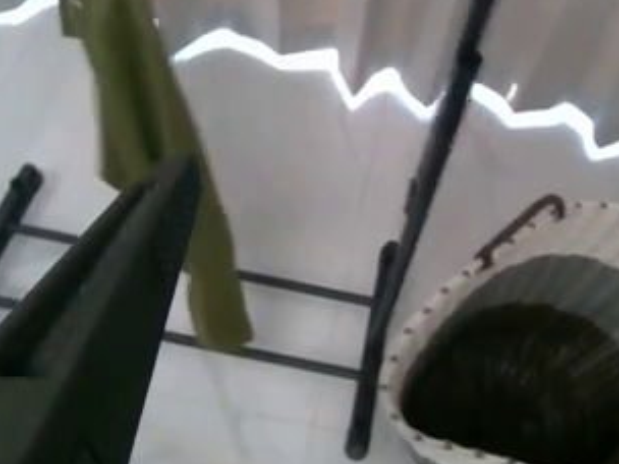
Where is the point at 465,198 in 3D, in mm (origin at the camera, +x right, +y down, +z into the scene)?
(339, -73, 1392)

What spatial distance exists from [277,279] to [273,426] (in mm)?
269

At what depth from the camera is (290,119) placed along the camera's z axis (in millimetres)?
1457

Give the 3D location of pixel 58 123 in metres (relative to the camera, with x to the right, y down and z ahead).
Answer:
(-0.511, -0.228, 1.421)

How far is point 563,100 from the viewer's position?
1444 millimetres

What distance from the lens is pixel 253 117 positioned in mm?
1455

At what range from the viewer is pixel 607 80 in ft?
4.420

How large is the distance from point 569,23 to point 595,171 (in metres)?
0.371

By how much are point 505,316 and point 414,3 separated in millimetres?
648

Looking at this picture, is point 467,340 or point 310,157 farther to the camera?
point 310,157

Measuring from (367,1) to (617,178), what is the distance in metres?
0.705

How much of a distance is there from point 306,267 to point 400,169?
308 millimetres

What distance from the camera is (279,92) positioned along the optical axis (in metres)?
1.488

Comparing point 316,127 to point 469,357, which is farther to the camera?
point 316,127

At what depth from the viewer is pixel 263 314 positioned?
48.85 inches

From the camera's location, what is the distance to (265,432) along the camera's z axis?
114.0 cm

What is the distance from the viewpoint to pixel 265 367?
47.00 inches

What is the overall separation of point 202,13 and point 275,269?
24.34 inches

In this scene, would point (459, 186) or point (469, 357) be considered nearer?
point (469, 357)

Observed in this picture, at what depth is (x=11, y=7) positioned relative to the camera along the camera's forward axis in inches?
61.03

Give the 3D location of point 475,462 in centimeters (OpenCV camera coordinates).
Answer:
(18.4, 25.3, 71.9)
